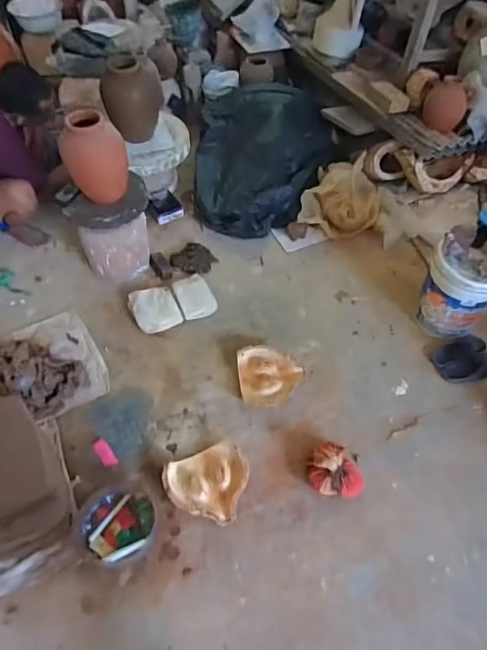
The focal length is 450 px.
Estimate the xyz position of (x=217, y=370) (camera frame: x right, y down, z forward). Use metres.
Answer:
(-0.097, 0.183, 1.753)

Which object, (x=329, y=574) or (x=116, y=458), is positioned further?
(x=116, y=458)

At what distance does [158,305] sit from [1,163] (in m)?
0.837

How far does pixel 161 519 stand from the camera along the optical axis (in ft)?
4.666

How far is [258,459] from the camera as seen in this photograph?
1.531m

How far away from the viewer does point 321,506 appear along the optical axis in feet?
4.711

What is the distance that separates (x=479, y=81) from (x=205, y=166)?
51.67 inches

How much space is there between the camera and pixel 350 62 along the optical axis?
8.105ft

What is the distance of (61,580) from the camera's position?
1316 millimetres

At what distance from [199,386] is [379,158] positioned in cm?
146.3

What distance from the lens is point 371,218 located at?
215.7cm

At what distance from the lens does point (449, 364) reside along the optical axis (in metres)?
1.752

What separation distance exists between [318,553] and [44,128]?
1.955 metres

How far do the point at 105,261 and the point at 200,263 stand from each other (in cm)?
40.4

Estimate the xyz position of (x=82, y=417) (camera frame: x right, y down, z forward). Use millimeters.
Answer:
(-584, 347, 1670)

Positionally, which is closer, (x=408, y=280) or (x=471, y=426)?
(x=471, y=426)

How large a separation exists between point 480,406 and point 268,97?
185.8 centimetres

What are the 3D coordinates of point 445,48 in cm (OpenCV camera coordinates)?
(93.4, -125.4, 212.0)

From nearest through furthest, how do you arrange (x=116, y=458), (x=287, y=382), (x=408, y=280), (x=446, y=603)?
1. (x=446, y=603)
2. (x=116, y=458)
3. (x=287, y=382)
4. (x=408, y=280)

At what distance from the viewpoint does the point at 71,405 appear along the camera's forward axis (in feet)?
5.549

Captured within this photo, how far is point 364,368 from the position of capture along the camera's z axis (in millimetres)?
1811

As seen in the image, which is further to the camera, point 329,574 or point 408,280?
point 408,280

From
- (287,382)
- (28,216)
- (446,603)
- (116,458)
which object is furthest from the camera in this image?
(28,216)
